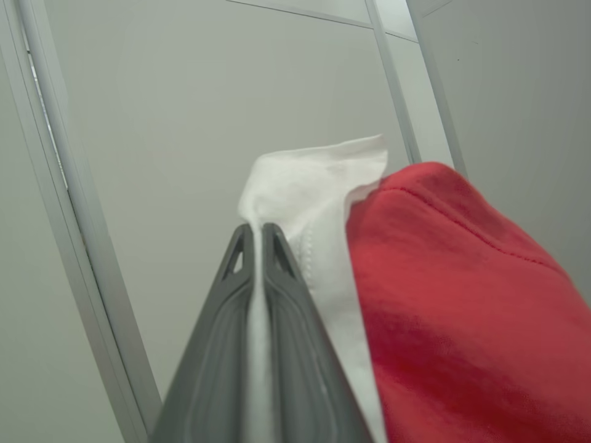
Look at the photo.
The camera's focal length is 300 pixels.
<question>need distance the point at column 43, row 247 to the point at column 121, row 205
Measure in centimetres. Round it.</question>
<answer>About 11 cm</answer>
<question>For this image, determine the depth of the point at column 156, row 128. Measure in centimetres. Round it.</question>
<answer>About 45 cm</answer>
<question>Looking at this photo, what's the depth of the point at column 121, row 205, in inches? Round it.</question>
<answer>About 16 in</answer>
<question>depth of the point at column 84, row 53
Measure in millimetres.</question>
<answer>About 389 mm</answer>
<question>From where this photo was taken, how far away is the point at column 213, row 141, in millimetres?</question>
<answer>About 510 mm</answer>
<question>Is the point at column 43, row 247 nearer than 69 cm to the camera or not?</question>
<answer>Yes</answer>
